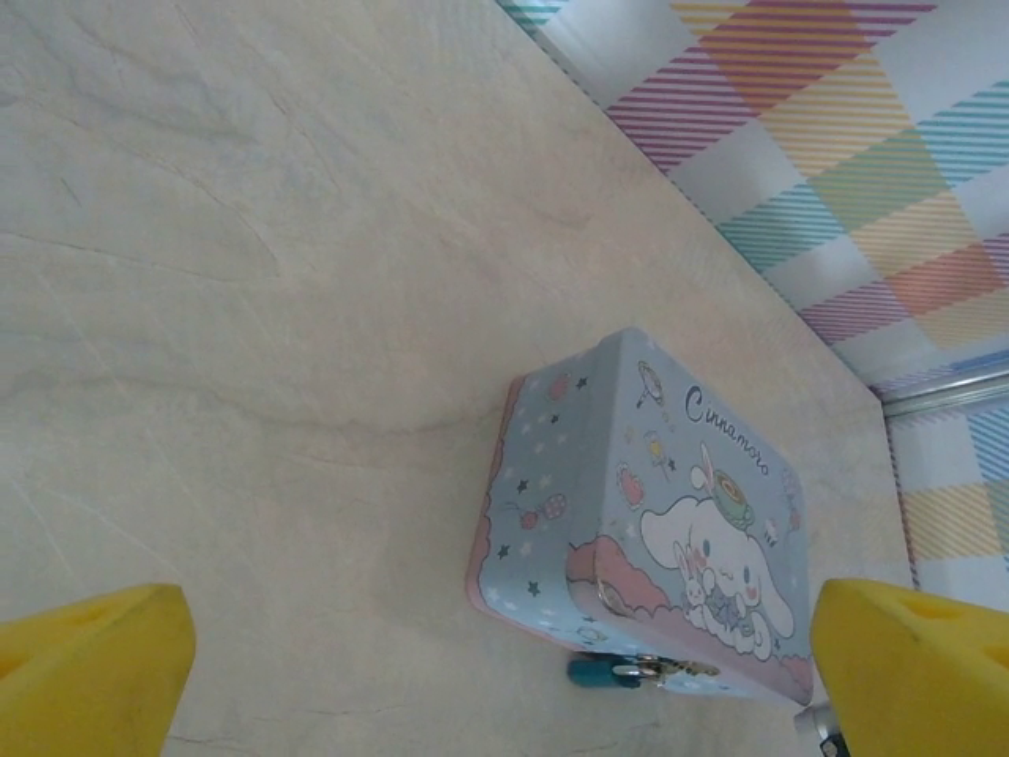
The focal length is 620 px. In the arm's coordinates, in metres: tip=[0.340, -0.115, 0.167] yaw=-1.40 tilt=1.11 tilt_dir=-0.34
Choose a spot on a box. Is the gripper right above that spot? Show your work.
Box: at (662, 521)
Spot straight below the gripper: (164, 645)
Gap right in the image ≈ 0.159 m
Gap up in the image ≈ 0.049 m
Image right, in the arm's axes = (cos(yaw), sin(yaw)) = (cos(-1.40), sin(-1.40)) = (0.170, -0.985)
Image up, in the arm's axes = (-sin(yaw), cos(yaw)) = (0.985, 0.170)
Move = gap right · image right + gap up · image up = 0.159 · (0.170, -0.985) + 0.049 · (0.985, 0.170) = (0.075, -0.148) m
New position = tip + move = (0.340, -0.115) + (0.075, -0.148) = (0.415, -0.263) m
Distance to move = √(0.075² + (-0.148)²) = 0.166 m
Lined up (within 0.02 m)? 0.166 ≥ 0.02, so no
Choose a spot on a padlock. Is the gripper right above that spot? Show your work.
Padlock: at (596, 671)
Spot straight below the gripper: (164, 645)
Gap right in the image ≈ 0.186 m
Gap up in the image ≈ -0.008 m
Image right, in the arm's axes = (cos(yaw), sin(yaw)) = (cos(-1.40), sin(-1.40)) = (0.170, -0.985)
Image up, in the arm's axes = (-sin(yaw), cos(yaw)) = (0.985, 0.170)
Move = gap right · image right + gap up · image up = 0.186 · (0.170, -0.985) + (-0.008) · (0.985, 0.170) = (0.024, -0.185) m
New position = tip + move = (0.340, -0.115) + (0.024, -0.185) = (0.364, -0.300) m
Distance to move = √(0.024² + (-0.185)²) = 0.187 m
Lined up (within 0.02 m)? 0.187 ≥ 0.02, so no
